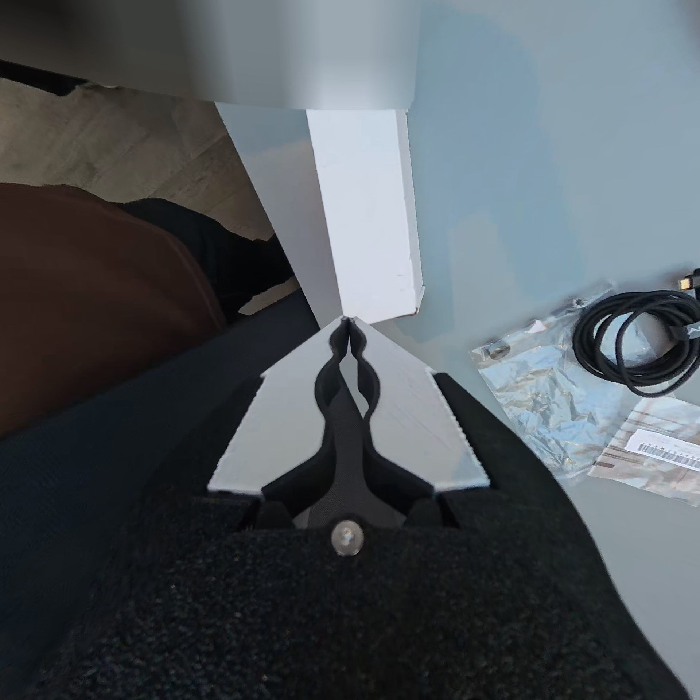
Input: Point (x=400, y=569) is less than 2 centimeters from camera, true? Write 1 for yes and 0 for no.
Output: 0
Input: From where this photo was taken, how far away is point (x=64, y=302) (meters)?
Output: 0.233 meters
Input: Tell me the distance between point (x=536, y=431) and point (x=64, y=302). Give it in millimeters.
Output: 450 millimeters
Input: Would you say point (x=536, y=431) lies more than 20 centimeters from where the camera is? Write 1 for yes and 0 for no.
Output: 1
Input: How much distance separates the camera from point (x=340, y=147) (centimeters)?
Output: 17.1 centimeters
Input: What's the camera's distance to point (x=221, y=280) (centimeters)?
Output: 46.4 centimeters
